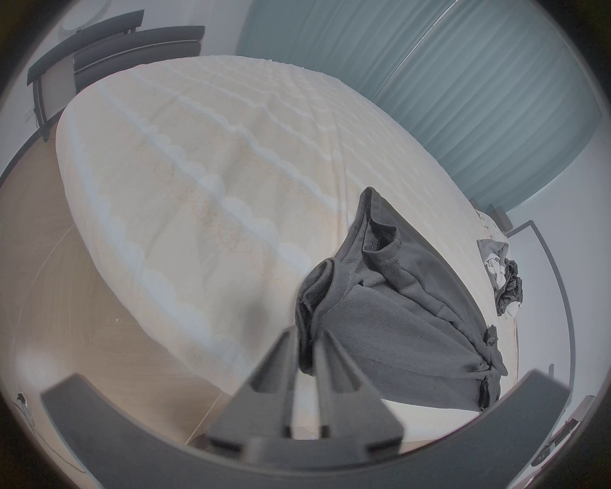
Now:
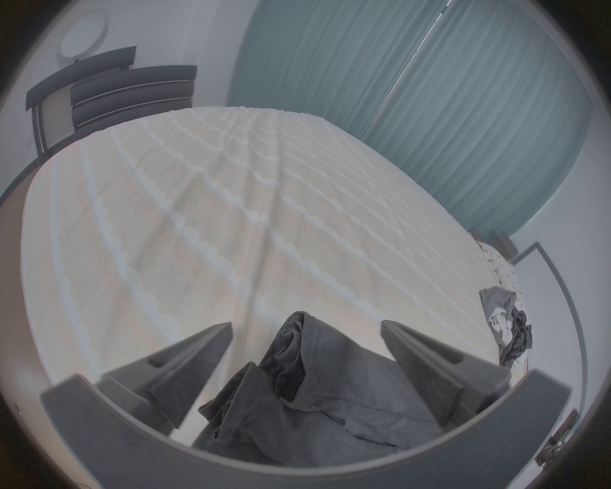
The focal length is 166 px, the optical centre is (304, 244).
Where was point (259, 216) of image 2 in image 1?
[326, 129]
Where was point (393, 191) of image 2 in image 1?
[406, 145]
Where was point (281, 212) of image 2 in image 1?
[338, 131]
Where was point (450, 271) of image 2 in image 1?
[453, 212]
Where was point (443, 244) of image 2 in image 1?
[447, 194]
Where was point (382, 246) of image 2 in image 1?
[405, 172]
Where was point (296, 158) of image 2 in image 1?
[332, 103]
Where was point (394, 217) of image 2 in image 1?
[410, 160]
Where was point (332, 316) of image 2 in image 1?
[386, 194]
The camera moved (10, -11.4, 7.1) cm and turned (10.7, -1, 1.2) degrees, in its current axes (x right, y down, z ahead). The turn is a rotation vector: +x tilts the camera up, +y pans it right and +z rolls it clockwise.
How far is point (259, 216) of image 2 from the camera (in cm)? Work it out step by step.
In image 1: (326, 129)
Lens distortion: too large to triangulate
Depth by eye ≈ 21.5 cm
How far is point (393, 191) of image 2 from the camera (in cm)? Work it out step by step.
In image 1: (406, 145)
Lens distortion: too large to triangulate
Depth by eye ≈ 53.5 cm
